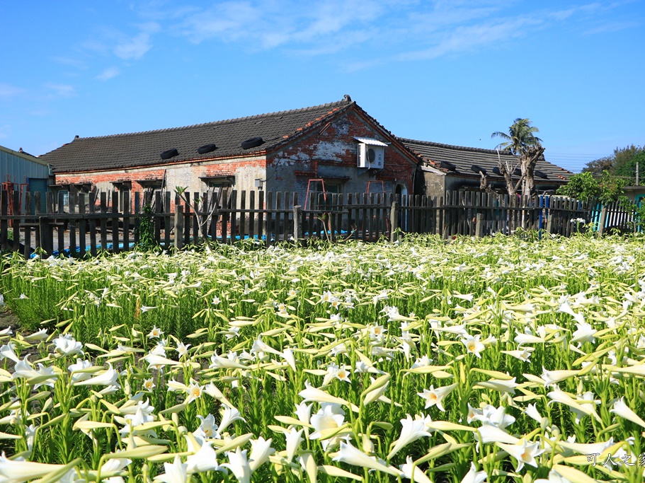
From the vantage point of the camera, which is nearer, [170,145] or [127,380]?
[127,380]

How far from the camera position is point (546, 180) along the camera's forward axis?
90.0 ft

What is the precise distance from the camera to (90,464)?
2156 mm

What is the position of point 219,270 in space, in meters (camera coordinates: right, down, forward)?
(-0.98, 0.28, 5.02)

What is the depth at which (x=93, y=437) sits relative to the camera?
155 cm

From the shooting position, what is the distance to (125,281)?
486 centimetres

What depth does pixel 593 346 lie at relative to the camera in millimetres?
3080

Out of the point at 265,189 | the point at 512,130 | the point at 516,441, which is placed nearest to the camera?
the point at 516,441

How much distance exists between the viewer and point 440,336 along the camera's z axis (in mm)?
3253

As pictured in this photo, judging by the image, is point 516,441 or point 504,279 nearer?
point 516,441

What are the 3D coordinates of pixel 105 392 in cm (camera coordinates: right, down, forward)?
(-75, 52, 180)

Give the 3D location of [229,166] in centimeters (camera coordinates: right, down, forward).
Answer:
(-337, -272, 1914)

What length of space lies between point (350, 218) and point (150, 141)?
17.4 m

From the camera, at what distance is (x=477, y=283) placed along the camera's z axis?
5.26m

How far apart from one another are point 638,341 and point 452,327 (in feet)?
2.77

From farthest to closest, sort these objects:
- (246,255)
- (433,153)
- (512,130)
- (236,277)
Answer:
(512,130), (433,153), (246,255), (236,277)

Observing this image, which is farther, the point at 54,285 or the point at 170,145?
the point at 170,145

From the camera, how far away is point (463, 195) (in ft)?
54.4

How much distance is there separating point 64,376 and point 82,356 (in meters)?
0.88

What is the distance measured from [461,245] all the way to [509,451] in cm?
793

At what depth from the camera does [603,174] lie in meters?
19.4

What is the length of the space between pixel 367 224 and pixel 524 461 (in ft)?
38.8

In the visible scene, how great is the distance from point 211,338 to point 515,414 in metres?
1.67
